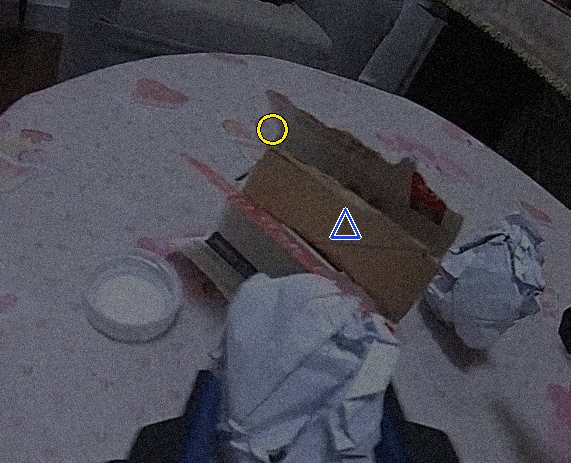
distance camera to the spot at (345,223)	0.129 m.
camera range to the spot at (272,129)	0.263 m.
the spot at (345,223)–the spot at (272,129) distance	0.147 m.
